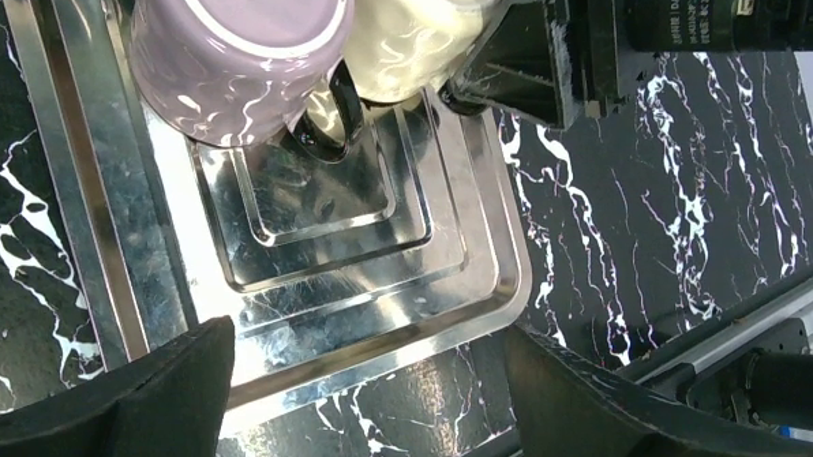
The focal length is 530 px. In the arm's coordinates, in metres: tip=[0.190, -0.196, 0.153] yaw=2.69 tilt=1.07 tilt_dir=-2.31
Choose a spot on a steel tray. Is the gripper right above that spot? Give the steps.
Steel tray: at (349, 274)
Going straight down, the gripper lands at: (245, 333)
Error right in the picture ≈ 0.058 m
Error up in the picture ≈ 0.035 m
Picture right, in the arm's axes = (cos(yaw), sin(yaw)) = (cos(2.69), sin(2.69)) = (-0.900, 0.436)
Picture up, in the arm's axes = (-sin(yaw), cos(yaw)) = (-0.436, -0.900)
Move = error right × picture right + error up × picture up = 0.058 × (-0.900, 0.436) + 0.035 × (-0.436, -0.900) = (-0.067, -0.006) m
New position = tip + move = (0.190, -0.196) + (-0.067, -0.006) = (0.123, -0.202) m
Distance to move = √((-0.067)² + (-0.006)²) = 0.067 m
Lined up (within 0.02 m)? 0.067 ≥ 0.02, so no
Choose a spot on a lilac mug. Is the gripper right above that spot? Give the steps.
Lilac mug: at (247, 27)
Going straight down, the gripper lands at: (245, 333)
Error right in the picture ≈ -0.027 m
Error up in the picture ≈ 0.116 m
Picture right, in the arm's axes = (cos(yaw), sin(yaw)) = (cos(2.69), sin(2.69)) = (-0.900, 0.436)
Picture up, in the arm's axes = (-sin(yaw), cos(yaw)) = (-0.436, -0.900)
Move = error right × picture right + error up × picture up = -0.027 × (-0.900, 0.436) + 0.116 × (-0.436, -0.900) = (-0.026, -0.116) m
New position = tip + move = (0.190, -0.196) + (-0.026, -0.116) = (0.164, -0.312) m
Distance to move = √((-0.026)² + (-0.116)²) = 0.119 m
Lined up (within 0.02 m)? 0.119 ≥ 0.02, so no
